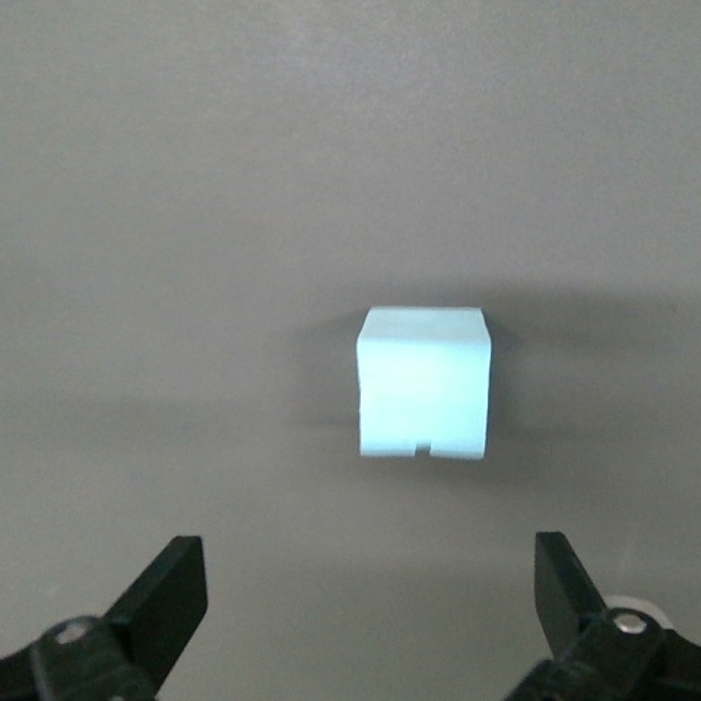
Prompt: how much to move the arm left or right and up or down so it lines up with the sky-blue block seen at column 424, row 357
Measure in inches.
Response: Jog 0.7 inches to the right and 2.1 inches up.

Prompt: How much more forward travel do the fingers need to be level with the sky-blue block seen at column 424, row 357 in inches?
Response: Still 3.7 inches.

